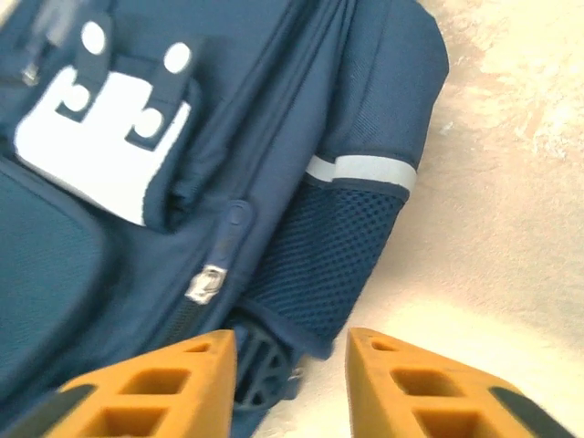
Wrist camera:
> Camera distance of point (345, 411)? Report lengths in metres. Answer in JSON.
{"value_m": 0.185}
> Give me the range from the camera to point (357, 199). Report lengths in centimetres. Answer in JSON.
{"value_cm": 14.7}
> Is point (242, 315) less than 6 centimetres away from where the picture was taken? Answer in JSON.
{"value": false}
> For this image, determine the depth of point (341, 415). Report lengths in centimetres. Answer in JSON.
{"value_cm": 18.5}
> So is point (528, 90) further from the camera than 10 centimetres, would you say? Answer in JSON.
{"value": true}
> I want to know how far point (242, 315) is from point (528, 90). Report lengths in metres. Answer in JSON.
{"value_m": 0.193}
